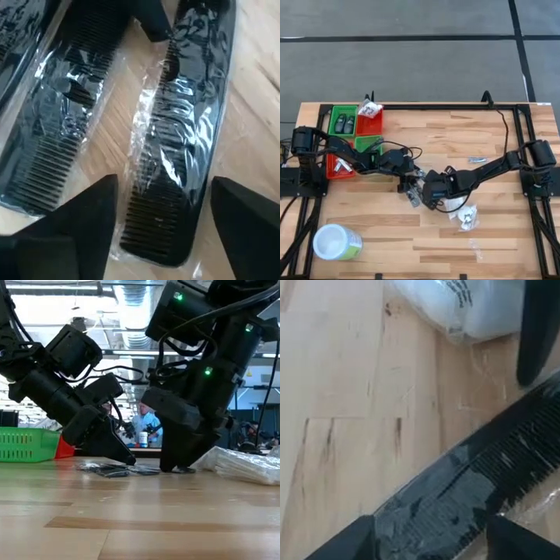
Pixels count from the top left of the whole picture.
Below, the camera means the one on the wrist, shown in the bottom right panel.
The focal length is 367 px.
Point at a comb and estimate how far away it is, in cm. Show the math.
Location: (514, 456)
Edges: (475, 433), (526, 493)
Size in pixels = √((526 - 475)² + (493 - 433)²) = 79 px
True size ≈ 3.0 cm
Depth = focal length · true size / size in pixels = 367 · 3.0 / 79 = 13.9 cm
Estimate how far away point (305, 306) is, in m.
0.190
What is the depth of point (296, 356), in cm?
17.0
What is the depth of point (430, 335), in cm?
17.3
